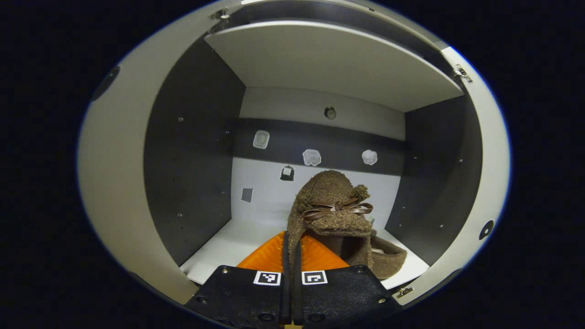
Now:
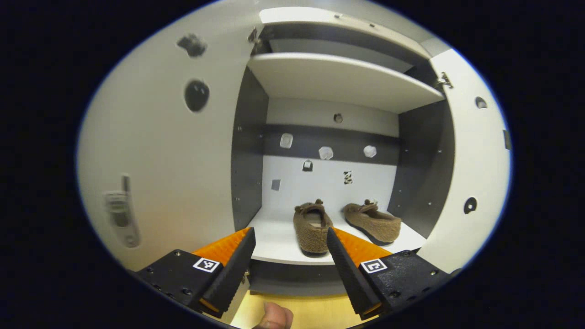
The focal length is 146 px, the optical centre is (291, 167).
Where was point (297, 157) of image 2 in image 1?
[275, 161]
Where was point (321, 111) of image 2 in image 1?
[308, 104]
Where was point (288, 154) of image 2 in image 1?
[263, 157]
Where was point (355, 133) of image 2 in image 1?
[351, 133]
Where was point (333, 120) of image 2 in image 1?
[324, 115]
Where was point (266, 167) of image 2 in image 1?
[236, 172]
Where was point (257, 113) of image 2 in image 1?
[222, 103]
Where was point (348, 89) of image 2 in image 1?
[343, 75]
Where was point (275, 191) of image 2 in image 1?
[246, 202]
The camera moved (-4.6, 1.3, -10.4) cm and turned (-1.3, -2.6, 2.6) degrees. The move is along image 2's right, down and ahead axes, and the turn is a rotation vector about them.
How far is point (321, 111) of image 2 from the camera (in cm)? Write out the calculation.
Same point in image 1: (308, 104)
Lens distortion: too large to triangulate
Depth by eye ≈ 43.2 cm
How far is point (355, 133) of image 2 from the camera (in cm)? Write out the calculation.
Same point in image 1: (351, 133)
Lens distortion: too large to triangulate
Depth by eye ≈ 43.6 cm
